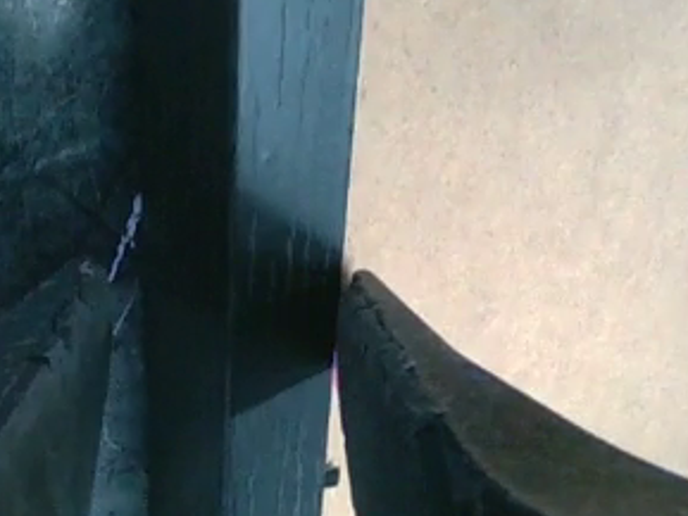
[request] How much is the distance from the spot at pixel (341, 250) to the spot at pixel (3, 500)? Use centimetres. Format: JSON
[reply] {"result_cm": 7.3}
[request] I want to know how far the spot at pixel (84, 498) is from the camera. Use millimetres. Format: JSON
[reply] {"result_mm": 124}
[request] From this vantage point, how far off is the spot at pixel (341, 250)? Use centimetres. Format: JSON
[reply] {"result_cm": 14.5}
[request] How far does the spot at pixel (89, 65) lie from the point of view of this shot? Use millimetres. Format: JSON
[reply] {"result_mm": 131}
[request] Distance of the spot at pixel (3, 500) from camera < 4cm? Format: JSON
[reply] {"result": false}
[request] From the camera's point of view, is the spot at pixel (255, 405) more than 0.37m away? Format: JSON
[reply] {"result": false}
